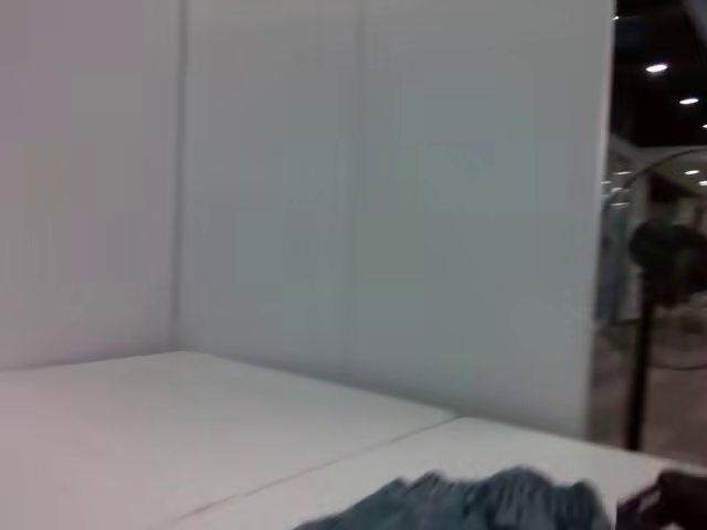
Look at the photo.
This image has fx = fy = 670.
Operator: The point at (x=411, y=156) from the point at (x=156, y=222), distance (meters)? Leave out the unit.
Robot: 0.486
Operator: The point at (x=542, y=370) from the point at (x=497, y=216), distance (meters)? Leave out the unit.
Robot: 0.221
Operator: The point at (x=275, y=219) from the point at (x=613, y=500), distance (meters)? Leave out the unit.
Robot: 0.708
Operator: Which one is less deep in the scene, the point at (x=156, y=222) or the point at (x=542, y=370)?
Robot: point at (x=542, y=370)
